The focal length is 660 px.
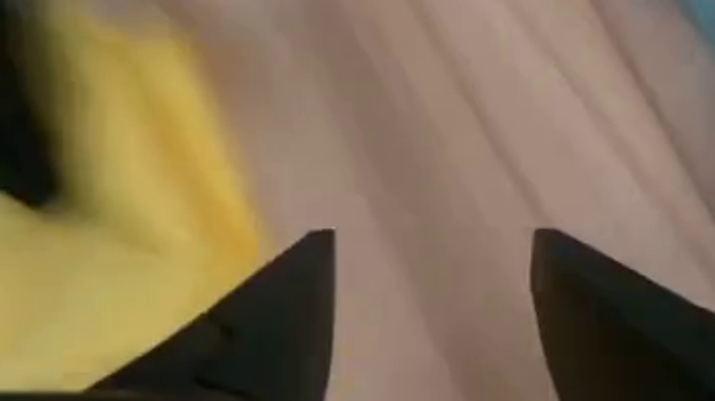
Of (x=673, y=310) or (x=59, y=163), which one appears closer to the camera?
(x=673, y=310)

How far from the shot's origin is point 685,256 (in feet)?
0.69

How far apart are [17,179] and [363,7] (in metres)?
0.13

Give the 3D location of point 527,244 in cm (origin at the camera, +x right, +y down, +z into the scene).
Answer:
(5.6, 1.4, 21.6)

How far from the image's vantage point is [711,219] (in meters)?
0.21

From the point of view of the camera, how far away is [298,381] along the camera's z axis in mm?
80

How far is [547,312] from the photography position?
0.10 metres

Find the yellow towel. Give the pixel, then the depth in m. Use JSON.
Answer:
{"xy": [114, 252], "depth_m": 0.231}

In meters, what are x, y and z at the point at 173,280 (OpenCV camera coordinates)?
(-0.061, 0.026, 0.226)

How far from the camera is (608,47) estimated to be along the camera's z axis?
0.23 m

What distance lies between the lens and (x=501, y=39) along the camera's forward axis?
236mm

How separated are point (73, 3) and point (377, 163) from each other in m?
0.14

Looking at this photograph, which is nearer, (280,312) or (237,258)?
(280,312)

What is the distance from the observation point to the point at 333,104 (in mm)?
237

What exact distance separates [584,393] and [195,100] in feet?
0.62

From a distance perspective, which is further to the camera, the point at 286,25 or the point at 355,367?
the point at 286,25

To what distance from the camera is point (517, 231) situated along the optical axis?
8.55 inches

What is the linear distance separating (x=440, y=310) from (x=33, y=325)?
13.6cm
